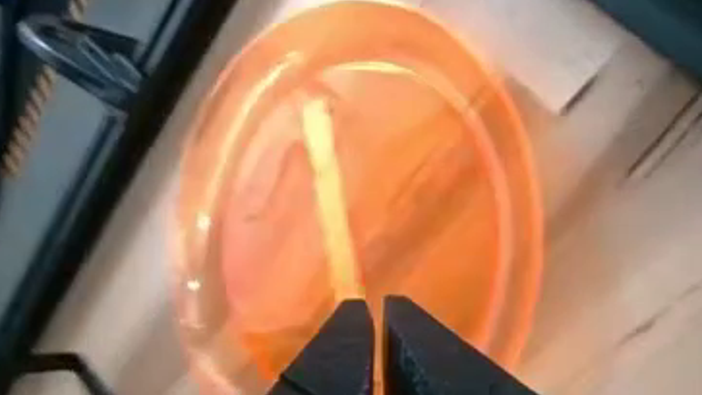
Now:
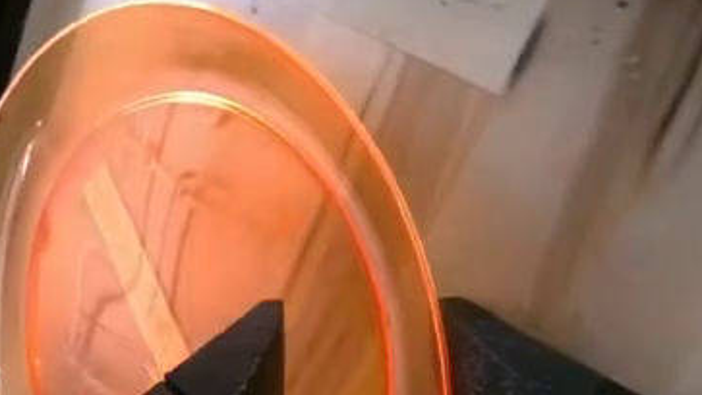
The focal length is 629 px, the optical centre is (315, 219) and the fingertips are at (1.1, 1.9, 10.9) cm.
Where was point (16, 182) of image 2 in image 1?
[255, 92]
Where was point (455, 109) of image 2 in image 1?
[530, 115]
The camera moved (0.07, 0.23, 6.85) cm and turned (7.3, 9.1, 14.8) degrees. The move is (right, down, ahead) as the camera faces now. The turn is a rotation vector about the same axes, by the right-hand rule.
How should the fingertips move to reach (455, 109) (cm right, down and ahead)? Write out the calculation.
In image 1: (530, 115)
Lens distortion: small
Corrected for the turn = (530, 115) rotated by (-7.3, -9.1, -14.8) degrees = (400, 162)
Parallax in x = 400 - 455 = -55 px
Pixels from centre = 400 - 315 = 85 px
Depth = (focal length * move right - pixels from centre * move ahead) / parallax = (629 * 0.07 - 85 * 6.85) / (-55) = (44.03 - 582.25) / (-55) = -538.22 / (-55) = 9.8 cm
Right of the camera = (x - centre x) * depth / focal length = (455 - 315) * 9.8 / 629 = 2.2 cm
Down from the camera = (y - centre y) * depth / focal length = (109 - 219) * 9.8 / 629 = -1.7 cm
From the fingertips = (right, down, depth) - fingertips = (2.2, -1.7, 9.8) - (1.1, 1.9, 10.9) = (1.1, -3.6, -1.1) cm
If I closed now, would that point be between the fingertips? no
